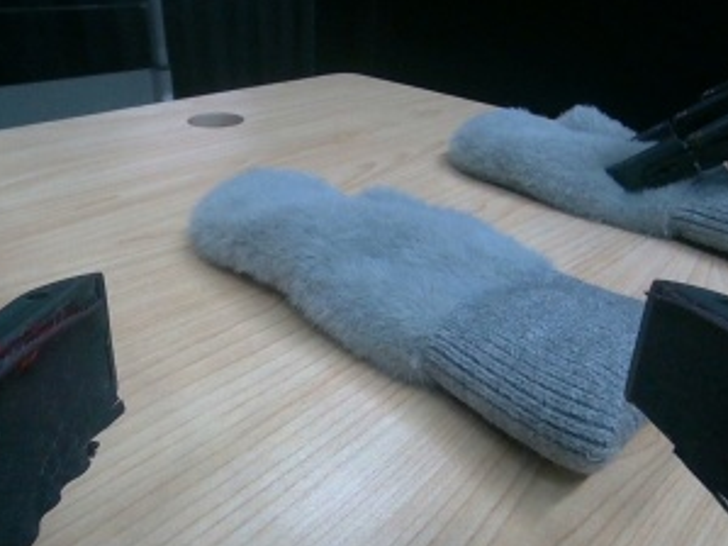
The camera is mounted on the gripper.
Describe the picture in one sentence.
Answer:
Two fuzzy grey mittens with ribbed cuffs lie on a light wood-grain table, with dark gripper jaws at the left and right edges and another dark gripper touching the farther mitten.
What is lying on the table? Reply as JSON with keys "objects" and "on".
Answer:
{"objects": ["fuzzy grey mitten", "fuzzy grey mitten"], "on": "table"}
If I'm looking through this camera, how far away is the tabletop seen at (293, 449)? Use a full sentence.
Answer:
In camera coordinates, the tabletop seen at (293, 449) has a depth of 16.0 cm.
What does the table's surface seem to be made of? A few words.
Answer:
Light wood or wood-look laminate
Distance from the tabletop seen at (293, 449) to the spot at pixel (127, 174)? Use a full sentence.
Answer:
The distance separating the spot at pixel (127, 174) and the tabletop seen at (293, 449) is roughly 26.0 cm.
